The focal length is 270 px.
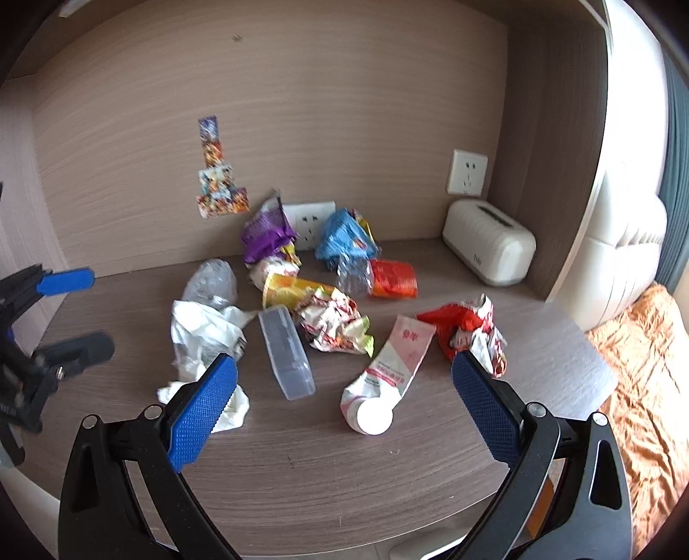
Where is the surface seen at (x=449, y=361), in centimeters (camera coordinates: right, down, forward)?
(11.8, 8.8, 27.1)

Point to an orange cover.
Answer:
(646, 366)

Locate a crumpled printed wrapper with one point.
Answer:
[336, 323]

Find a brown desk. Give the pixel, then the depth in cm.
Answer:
[327,474], 17.5 cm

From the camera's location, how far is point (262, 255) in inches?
14.23

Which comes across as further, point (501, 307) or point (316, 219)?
point (316, 219)

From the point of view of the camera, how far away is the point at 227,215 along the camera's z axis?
38.2 centimetres

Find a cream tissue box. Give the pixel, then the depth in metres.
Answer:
[491, 246], 0.354 metres

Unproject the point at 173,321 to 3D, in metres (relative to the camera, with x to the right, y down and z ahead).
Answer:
(-0.171, 0.039, 0.225)

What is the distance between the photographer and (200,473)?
0.522ft

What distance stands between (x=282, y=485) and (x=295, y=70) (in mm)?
468

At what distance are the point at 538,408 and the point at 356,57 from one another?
42.2 centimetres

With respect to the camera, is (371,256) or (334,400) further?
(371,256)

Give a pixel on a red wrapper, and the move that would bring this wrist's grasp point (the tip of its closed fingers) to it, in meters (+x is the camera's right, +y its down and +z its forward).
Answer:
(465, 323), offset (0.122, 0.005, 0.116)

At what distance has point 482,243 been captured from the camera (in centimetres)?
37.2

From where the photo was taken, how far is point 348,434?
0.675 ft

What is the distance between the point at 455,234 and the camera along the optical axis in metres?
0.437

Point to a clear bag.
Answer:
(211, 280)

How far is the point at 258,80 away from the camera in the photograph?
26.8 cm

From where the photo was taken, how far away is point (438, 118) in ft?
1.159

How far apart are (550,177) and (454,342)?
0.318 metres

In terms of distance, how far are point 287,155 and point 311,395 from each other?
1.048ft

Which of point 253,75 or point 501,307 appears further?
point 501,307
